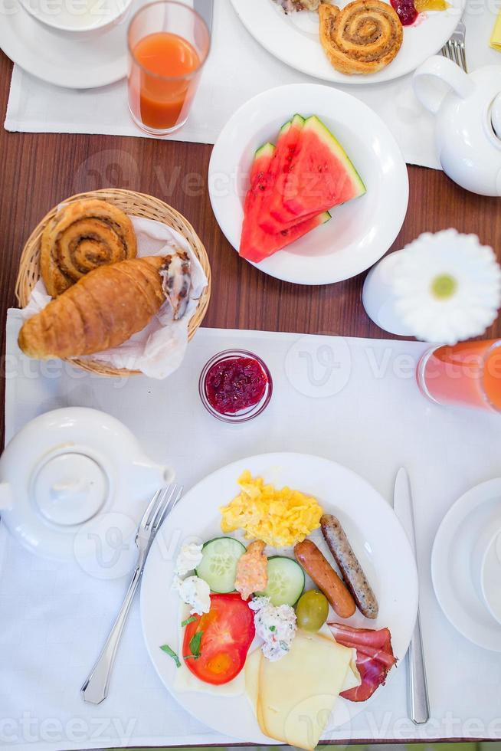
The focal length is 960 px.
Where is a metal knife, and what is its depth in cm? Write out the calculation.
Pixel: (417, 640)
Opposite edges: (403, 467), (421, 723)
Size in the image = √((421 − 403)² + (723 − 467)²) = 257 px
Physical size ≈ 23.3 cm
Distance from the camera = focal length × physical size / size in the image = 960 × 23.3 / 257 = 87.0 cm
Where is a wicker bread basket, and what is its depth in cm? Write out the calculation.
Pixel: (130, 208)
Opposite edges: (15, 285), (198, 236)
Size in the image = √((198 − 15)² + (285 − 236)²) = 189 px
Physical size ≈ 16.3 cm
Distance from the camera = focal length × physical size / size in the image = 960 × 16.3 / 189 = 82.8 cm
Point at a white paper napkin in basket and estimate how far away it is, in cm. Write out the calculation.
Pixel: (162, 328)
Opposite edges: (131, 369), (169, 227)
Size in the image = √((169 − 131)² + (369 − 227)²) = 147 px
Physical size ≈ 12.6 cm
Distance from the camera = focal length × physical size / size in the image = 960 × 12.6 / 147 = 82.3 cm
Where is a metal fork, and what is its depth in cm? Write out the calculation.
Pixel: (143, 546)
Opposite edges: (90, 703), (172, 484)
Size in the image = √((172 − 90)² + (703 − 484)²) = 234 px
Physical size ≈ 20.5 cm
Distance from the camera = focal length × physical size / size in the image = 960 × 20.5 / 234 = 84.1 cm
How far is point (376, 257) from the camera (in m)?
0.856
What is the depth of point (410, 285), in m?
0.816
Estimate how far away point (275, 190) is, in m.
0.839
